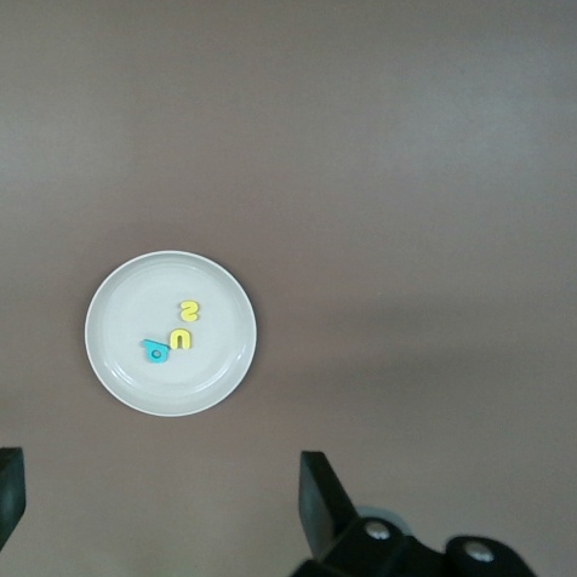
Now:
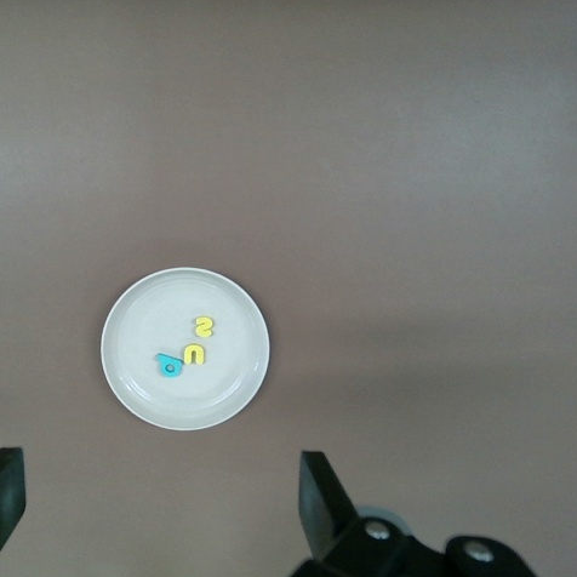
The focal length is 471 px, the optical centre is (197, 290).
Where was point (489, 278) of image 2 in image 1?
[478, 252]
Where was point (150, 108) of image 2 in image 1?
[127, 88]
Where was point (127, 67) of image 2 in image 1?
[102, 46]
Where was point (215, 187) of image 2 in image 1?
[196, 167]
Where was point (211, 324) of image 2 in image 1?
[197, 308]
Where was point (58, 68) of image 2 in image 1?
[31, 49]
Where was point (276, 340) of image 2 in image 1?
[264, 322]
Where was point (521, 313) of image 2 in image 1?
[512, 287]
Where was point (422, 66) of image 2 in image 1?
[405, 36]
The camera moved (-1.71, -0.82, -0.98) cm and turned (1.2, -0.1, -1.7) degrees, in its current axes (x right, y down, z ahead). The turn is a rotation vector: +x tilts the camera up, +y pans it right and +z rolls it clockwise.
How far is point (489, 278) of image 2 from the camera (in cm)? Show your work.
In image 1: (478, 252)
Lens distortion: small
Without the rotation = (478, 252) rotated by (-1.2, 0.1, 1.7) degrees = (480, 270)
Disparity in x = 480 - 489 = -9 px, too small to triangulate
Estimated depth ≈ 56.4 cm
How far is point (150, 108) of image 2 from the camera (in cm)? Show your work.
In image 1: (127, 88)
Lens distortion: small
Without the rotation = (127, 88) rotated by (-1.2, 0.1, 1.7) degrees = (134, 98)
Disparity in x = 134 - 150 = -16 px
Pixels from centre = 134 - 197 = -63 px
Depth = (focal length * move right - pixels from centre * move ahead) / disparity = (471 * (-1.71) - (-63) * (-0.98)) / (-16) = (-805.41 - 61.74) / (-16) = -867.15 / (-16) = 54.2 cm
